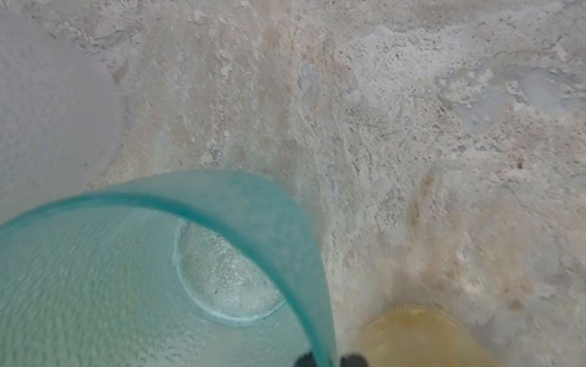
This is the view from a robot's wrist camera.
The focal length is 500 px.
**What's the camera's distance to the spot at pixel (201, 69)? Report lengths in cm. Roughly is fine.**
21 cm

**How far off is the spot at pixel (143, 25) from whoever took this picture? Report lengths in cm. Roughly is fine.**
21 cm

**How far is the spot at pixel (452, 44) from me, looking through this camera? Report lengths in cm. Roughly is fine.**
19 cm

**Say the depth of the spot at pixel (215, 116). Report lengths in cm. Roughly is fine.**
21 cm

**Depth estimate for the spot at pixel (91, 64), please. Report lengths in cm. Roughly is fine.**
19 cm

